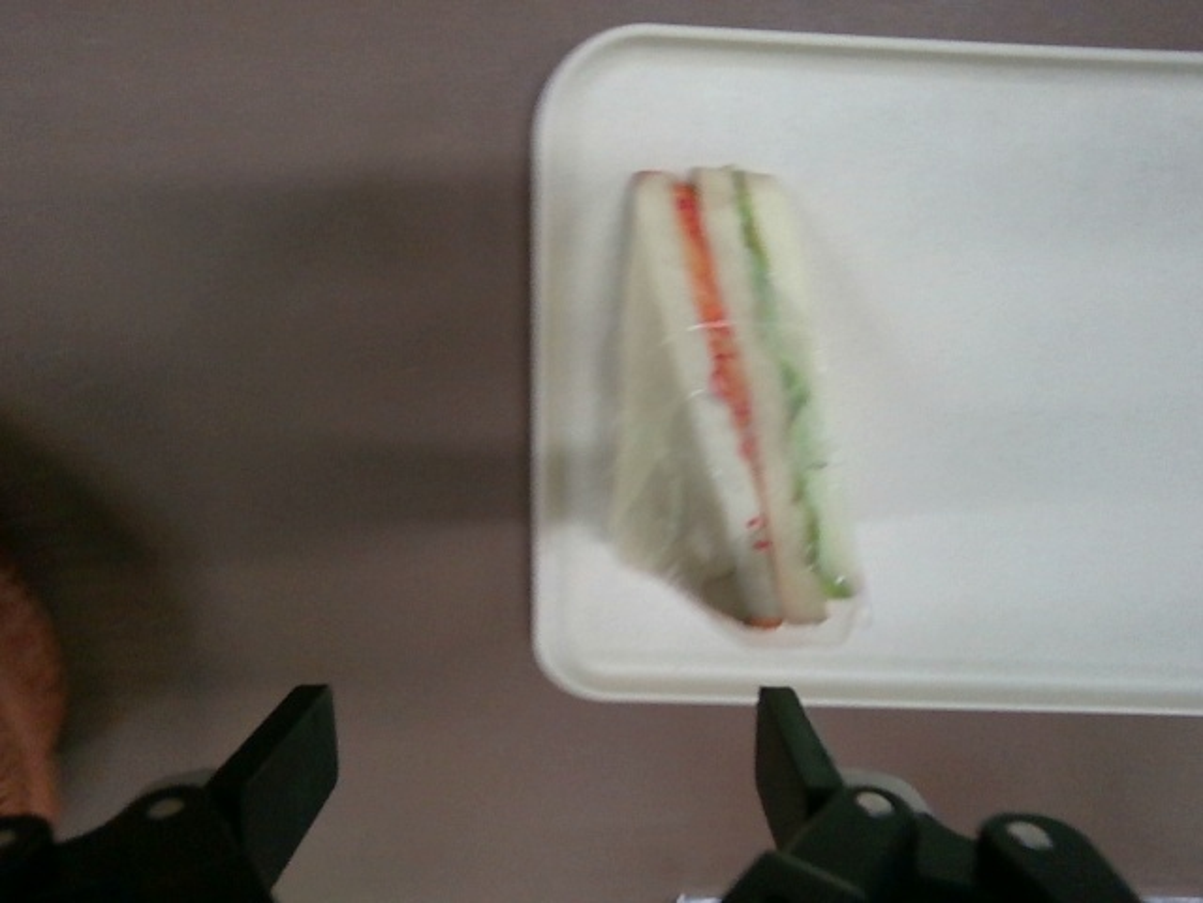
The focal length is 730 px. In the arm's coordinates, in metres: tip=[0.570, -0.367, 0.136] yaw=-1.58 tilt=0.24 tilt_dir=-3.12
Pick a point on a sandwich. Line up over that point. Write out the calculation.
Sandwich: at (734, 416)
Spot straight below the gripper: (570, 456)
Error right in the picture ≈ 0.059 m
Error up in the picture ≈ 0.025 m
Picture right, in the arm's axes = (cos(yaw), sin(yaw)) = (cos(-1.58), sin(-1.58)) = (-0.009, -1.000)
Picture up, in the arm's axes = (-sin(yaw), cos(yaw)) = (1.000, -0.009)
Move = error right × picture right + error up × picture up = 0.059 × (-0.009, -1.000) + 0.025 × (1.000, -0.009) = (0.024, -0.059) m
New position = tip + move = (0.570, -0.367) + (0.024, -0.059) = (0.594, -0.426) m
Length of the move = √(0.024² + (-0.059)²) = 0.064 m
Lined up to begin with (within 0.02 m)? 0.064 ≥ 0.02, so no
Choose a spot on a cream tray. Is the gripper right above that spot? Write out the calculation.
Cream tray: at (1015, 226)
Spot straight below the gripper: (570, 456)
Error right in the picture ≈ 0.160 m
Error up in the picture ≈ 0.086 m
Picture right, in the arm's axes = (cos(yaw), sin(yaw)) = (cos(-1.58), sin(-1.58)) = (-0.009, -1.000)
Picture up, in the arm's axes = (-sin(yaw), cos(yaw)) = (1.000, -0.009)
Move = error right × picture right + error up × picture up = 0.160 × (-0.009, -1.000) + 0.086 × (1.000, -0.009) = (0.085, -0.161) m
New position = tip + move = (0.570, -0.367) + (0.085, -0.161) = (0.655, -0.528) m
Length of the move = √(0.085² + (-0.161)²) = 0.182 m
Lined up (within 0.02 m)? 0.182 ≥ 0.02, so no
